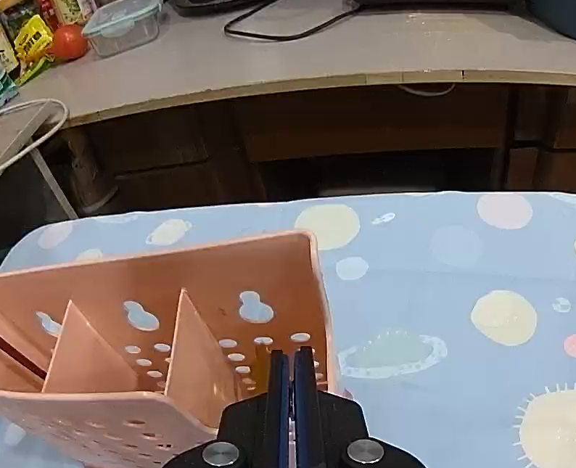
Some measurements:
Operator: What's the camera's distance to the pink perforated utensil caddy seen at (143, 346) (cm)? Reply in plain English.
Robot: Roughly 22.8 cm.
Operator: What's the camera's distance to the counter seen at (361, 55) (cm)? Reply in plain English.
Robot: Roughly 53.1 cm.
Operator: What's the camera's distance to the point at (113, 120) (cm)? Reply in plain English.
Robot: Roughly 70.8 cm.
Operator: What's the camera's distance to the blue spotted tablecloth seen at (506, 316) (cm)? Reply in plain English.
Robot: Roughly 28.1 cm.
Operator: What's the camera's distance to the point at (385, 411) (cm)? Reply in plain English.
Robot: Roughly 25.5 cm.
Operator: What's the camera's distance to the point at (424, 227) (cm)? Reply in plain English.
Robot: Roughly 35.4 cm.
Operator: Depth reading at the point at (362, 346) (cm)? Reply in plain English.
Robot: I'd estimate 29.0 cm.
